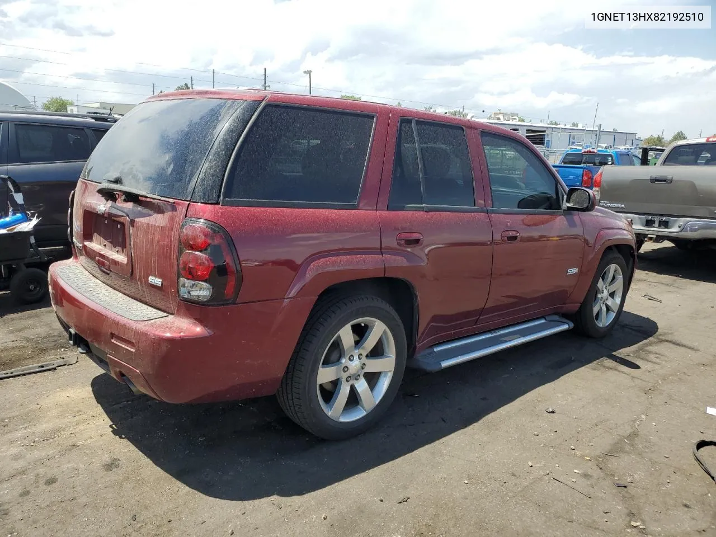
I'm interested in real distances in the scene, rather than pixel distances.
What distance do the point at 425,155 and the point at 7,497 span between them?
9.45 feet

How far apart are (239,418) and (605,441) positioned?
2.23m

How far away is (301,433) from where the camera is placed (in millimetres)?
3240

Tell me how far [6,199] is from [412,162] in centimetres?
480

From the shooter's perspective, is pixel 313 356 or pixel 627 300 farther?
pixel 627 300

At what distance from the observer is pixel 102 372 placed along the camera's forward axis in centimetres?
391

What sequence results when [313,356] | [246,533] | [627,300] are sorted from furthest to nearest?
[627,300], [313,356], [246,533]

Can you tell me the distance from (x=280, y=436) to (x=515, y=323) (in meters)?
2.11

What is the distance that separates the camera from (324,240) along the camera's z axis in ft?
9.23

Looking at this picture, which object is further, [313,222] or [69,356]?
[69,356]

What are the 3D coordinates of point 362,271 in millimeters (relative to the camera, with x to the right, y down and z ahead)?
(23, 14, 2957)

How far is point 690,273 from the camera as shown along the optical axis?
834 cm

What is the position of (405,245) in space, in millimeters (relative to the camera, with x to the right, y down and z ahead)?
(275, -132, 3184)

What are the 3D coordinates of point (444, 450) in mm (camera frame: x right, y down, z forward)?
(496, 1045, 3139)

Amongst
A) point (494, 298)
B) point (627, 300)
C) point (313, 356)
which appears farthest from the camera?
point (627, 300)

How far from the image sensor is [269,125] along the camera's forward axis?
9.14ft

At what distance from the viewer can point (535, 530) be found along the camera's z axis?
2520mm

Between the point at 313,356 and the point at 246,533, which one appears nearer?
the point at 246,533

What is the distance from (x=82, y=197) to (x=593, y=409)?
3.63 metres

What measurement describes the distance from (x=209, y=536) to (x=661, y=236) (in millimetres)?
7651

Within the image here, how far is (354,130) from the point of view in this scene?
313 centimetres

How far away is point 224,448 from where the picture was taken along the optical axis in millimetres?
3047

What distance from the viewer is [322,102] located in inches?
120
